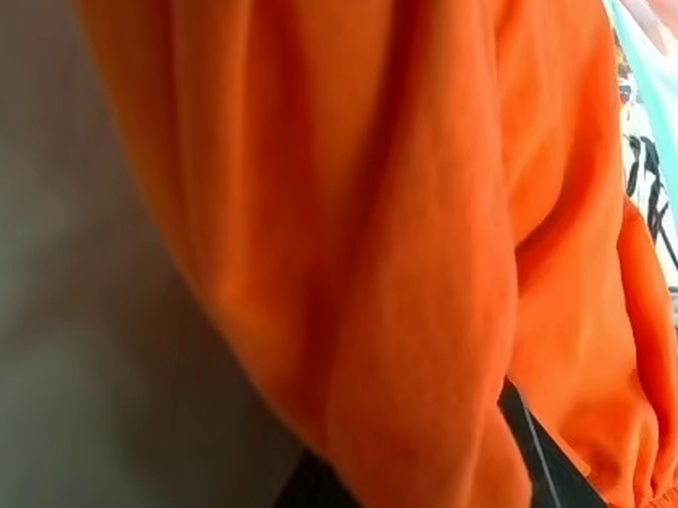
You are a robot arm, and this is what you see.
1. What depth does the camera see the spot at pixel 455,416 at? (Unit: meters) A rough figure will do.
It's about 0.06 meters away.
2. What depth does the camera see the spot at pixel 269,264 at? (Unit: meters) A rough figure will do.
It's about 0.06 meters away.
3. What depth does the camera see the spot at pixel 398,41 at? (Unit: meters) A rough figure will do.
It's about 0.06 meters away.
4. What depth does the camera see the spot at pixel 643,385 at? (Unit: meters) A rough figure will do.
It's about 0.12 meters away.
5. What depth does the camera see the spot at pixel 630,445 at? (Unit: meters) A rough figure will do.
It's about 0.11 meters away.
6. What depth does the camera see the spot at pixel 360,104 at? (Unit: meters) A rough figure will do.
It's about 0.06 meters away.
